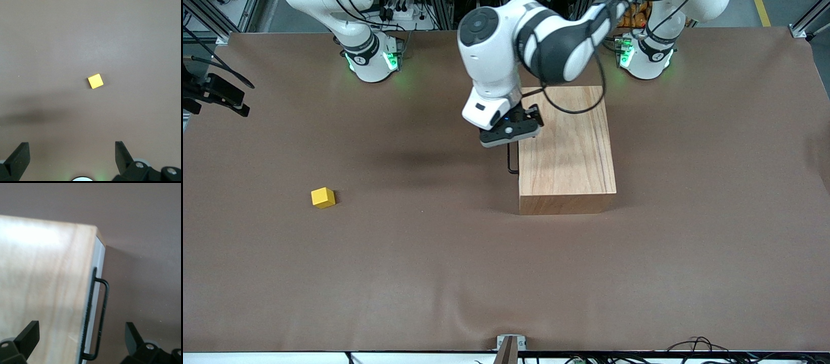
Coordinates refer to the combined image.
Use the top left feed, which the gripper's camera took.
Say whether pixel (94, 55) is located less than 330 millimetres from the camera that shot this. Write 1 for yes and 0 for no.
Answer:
0
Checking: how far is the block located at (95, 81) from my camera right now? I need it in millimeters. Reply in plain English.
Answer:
Along the camera's viewing axis, the block located at (95, 81) is 619 millimetres out.
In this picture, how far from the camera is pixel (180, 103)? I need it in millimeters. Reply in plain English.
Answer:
Relative to the camera, pixel (180, 103) sits at a depth of 701 millimetres.
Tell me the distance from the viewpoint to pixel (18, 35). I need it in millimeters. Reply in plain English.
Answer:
Seen from the camera, pixel (18, 35) lies at a depth of 605 millimetres.
